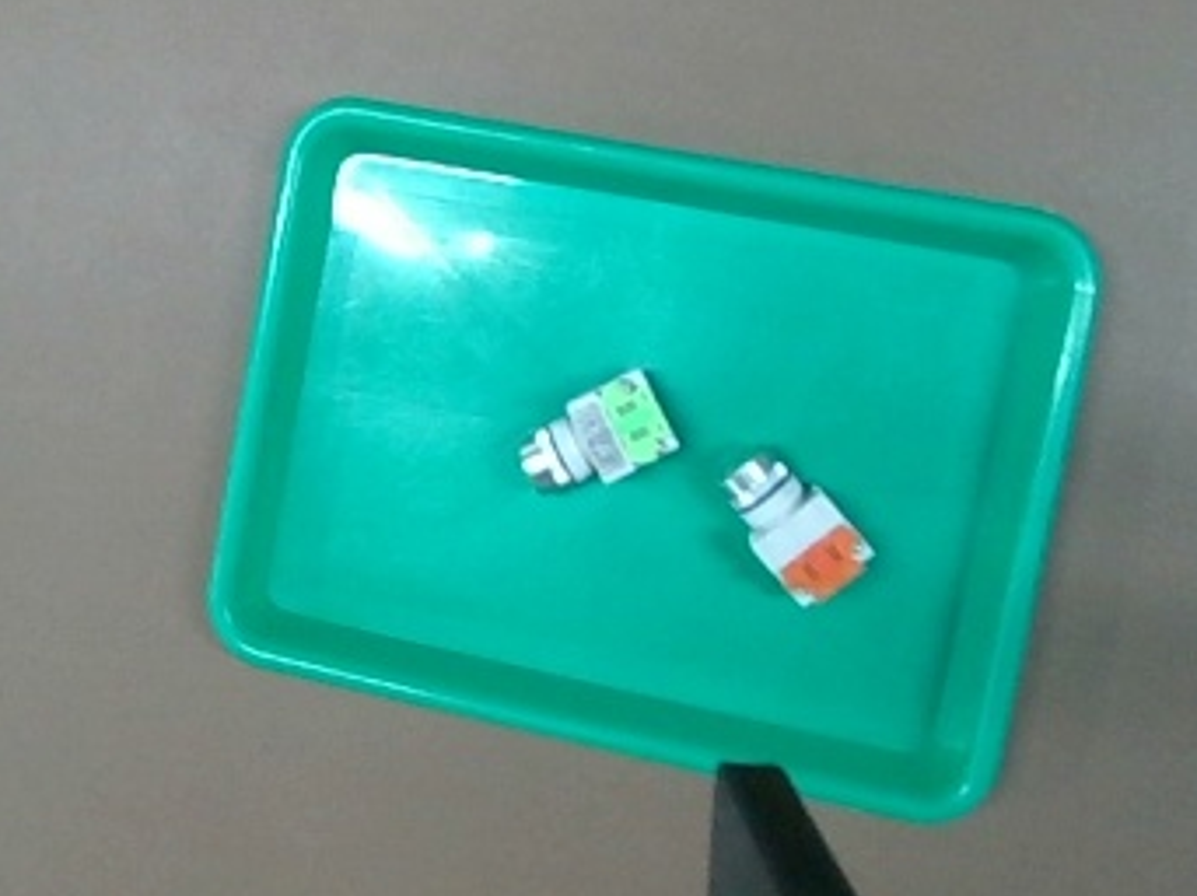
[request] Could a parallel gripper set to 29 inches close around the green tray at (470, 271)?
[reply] yes
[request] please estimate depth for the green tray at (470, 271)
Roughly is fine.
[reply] 24 inches
